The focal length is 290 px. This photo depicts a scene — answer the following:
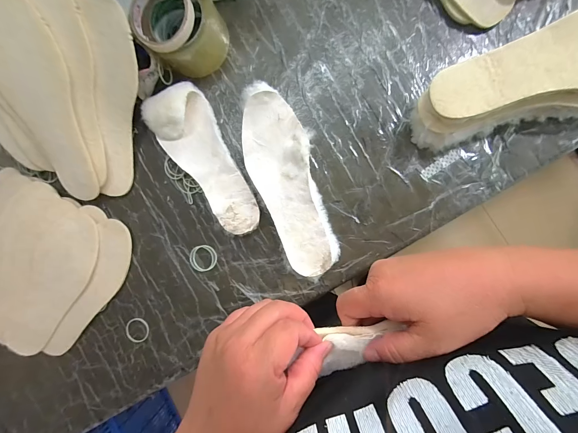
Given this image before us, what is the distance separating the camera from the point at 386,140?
412mm

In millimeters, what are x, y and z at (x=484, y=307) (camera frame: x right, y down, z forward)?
(126, 59, 182)

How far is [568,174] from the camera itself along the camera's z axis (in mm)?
1008

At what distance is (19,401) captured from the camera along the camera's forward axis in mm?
529

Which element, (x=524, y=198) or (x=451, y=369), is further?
(x=524, y=198)

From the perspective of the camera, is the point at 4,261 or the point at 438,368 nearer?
the point at 438,368

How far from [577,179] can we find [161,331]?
4.517 ft

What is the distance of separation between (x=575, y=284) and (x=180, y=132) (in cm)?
46.5

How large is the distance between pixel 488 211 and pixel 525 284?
1095 mm

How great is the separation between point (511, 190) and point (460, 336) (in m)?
1.142

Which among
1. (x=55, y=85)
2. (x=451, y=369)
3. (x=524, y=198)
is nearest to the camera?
(x=451, y=369)

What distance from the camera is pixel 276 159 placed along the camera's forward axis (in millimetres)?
424

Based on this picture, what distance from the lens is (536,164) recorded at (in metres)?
0.377

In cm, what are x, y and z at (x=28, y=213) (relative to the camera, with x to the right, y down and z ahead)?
(-43.0, -0.5, 47.2)

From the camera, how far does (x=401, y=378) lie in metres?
0.190

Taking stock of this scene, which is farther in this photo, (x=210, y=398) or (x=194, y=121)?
(x=194, y=121)

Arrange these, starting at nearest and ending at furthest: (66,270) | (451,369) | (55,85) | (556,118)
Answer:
(451,369)
(556,118)
(55,85)
(66,270)

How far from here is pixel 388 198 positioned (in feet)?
1.363

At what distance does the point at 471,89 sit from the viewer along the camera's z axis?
333mm

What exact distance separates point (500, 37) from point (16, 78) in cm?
65.5

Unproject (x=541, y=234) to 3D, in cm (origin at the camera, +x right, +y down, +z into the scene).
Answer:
(95.4, 7.1, 107.1)

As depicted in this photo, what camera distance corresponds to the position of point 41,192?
480 millimetres

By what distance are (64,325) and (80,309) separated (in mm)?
40
